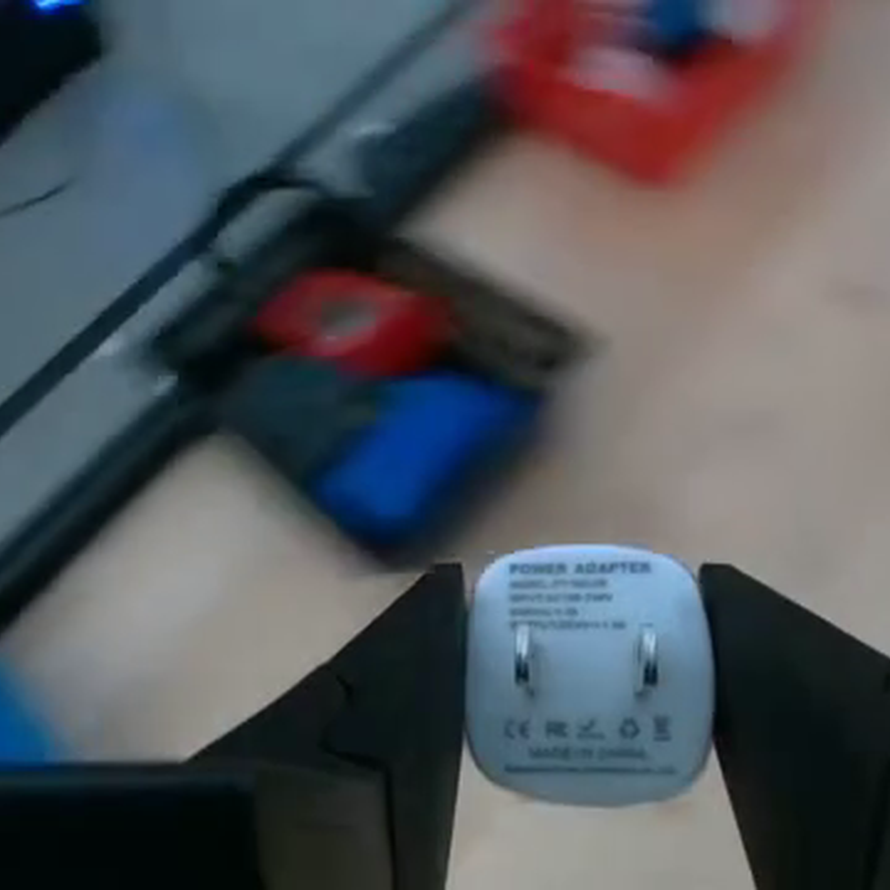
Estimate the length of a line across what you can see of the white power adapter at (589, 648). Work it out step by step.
Real size ≈ 2.9 cm
Edges: (589, 545), (589, 804)
Size in pixels = 804 - 545 = 259 px
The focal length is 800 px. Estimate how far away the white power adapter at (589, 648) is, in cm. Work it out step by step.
Distance = focal length × real size / size in pixels = 800 × 2.9 / 259 = 9.0 cm
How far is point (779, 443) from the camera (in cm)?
30.1
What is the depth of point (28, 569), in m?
0.328
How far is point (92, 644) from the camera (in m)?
0.316
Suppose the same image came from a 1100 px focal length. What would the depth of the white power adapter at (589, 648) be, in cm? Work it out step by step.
Distance = focal length × real size / size in pixels = 1100 × 2.9 / 259 = 12.3 cm
